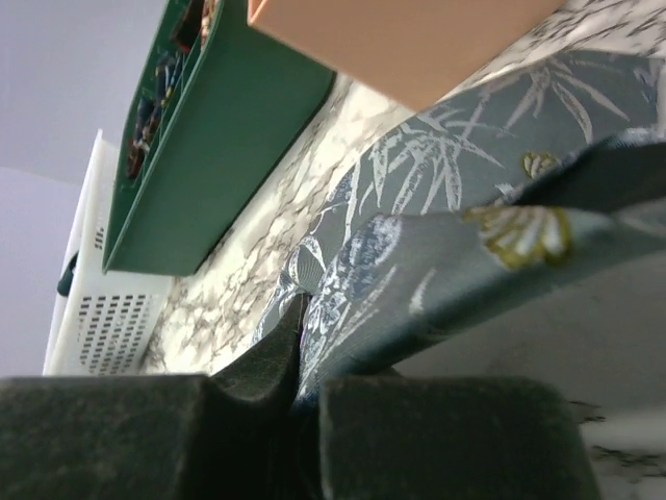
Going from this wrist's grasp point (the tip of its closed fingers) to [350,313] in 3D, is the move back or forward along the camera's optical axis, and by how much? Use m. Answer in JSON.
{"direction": "back", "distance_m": 0.065}

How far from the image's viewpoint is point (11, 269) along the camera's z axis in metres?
0.750

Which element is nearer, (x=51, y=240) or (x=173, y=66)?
(x=173, y=66)

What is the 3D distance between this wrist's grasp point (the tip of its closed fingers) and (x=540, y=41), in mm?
128

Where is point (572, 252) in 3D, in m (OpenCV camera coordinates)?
(0.034, 0.000, 0.058)

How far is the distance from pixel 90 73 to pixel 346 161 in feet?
1.891

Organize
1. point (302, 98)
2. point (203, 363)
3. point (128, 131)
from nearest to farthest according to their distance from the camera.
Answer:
point (302, 98), point (203, 363), point (128, 131)

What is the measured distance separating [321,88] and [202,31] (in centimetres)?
10.3

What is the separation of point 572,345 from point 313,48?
0.458 ft

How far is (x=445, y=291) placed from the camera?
6.8cm

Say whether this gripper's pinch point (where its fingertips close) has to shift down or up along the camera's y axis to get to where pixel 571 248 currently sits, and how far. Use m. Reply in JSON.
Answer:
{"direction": "up", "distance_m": 0.020}

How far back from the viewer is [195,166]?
0.292m

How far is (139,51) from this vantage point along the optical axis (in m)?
0.586

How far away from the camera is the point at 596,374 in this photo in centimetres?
11.5

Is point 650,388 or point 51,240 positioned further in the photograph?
point 51,240

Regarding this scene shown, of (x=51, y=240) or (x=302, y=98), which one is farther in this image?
(x=51, y=240)

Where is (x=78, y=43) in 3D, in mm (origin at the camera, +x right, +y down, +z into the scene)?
(-362, -295, 566)

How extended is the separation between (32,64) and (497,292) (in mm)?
761

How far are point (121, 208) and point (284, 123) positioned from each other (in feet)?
0.862

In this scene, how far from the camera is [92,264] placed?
40.2cm

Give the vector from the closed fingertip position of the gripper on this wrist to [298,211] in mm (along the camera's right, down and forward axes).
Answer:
(-20, -47, 128)

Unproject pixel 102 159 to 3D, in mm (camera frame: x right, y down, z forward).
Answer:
(-309, -123, 534)

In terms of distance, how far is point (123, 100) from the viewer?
2.194 feet

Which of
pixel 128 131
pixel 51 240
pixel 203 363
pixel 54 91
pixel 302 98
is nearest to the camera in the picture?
pixel 302 98

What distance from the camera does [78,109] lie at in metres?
0.679

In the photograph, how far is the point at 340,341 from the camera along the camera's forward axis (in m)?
0.082

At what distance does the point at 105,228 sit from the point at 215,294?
168 millimetres
